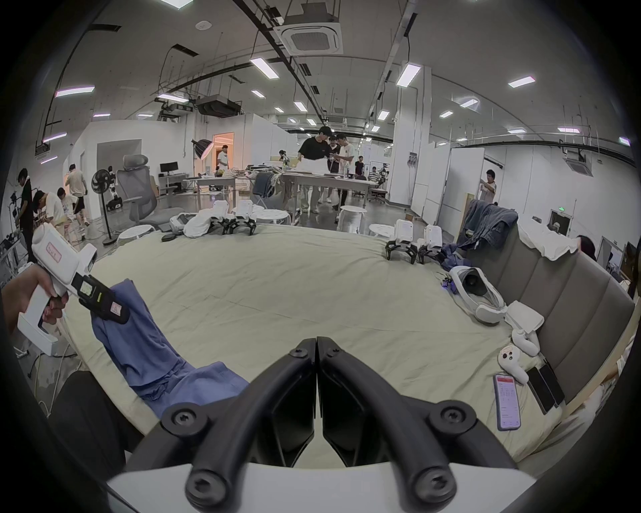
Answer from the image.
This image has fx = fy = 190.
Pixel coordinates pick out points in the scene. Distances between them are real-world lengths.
What distance is there between pixel [395, 116] and pixel [488, 263]? Roughly is fine. Around 6.60 meters, point to point.
Let me know the depth of pixel [161, 265]. Roughly is fine. Close to 0.60 meters.
distance camera pixel [422, 321]
Roughly is fine. Around 0.48 meters.
How far back from the lens is pixel [488, 263]? Roughly is fine. The depth is 0.68 meters.
What depth does the camera see pixel [454, 275] at? Roughly is fine. 0.62 meters or so.
